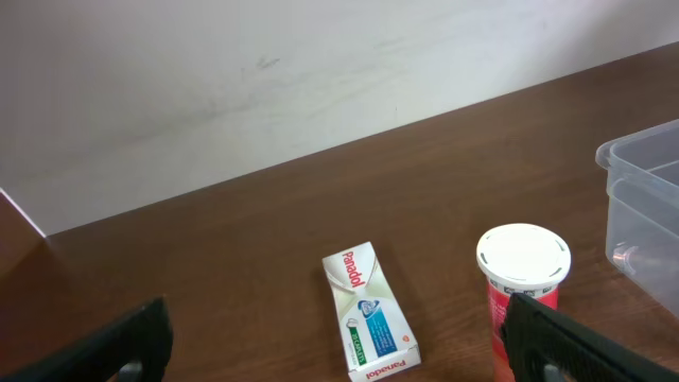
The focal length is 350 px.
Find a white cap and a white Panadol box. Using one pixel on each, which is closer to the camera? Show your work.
White cap: pixel (522, 250), depth ≈ 14.3 cm
White Panadol box: pixel (378, 339), depth ≈ 24.7 cm
Depths: 14.3 < 24.7
Closer: white cap
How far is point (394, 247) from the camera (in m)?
0.363
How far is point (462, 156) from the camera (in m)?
0.476
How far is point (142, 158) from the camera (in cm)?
60.4
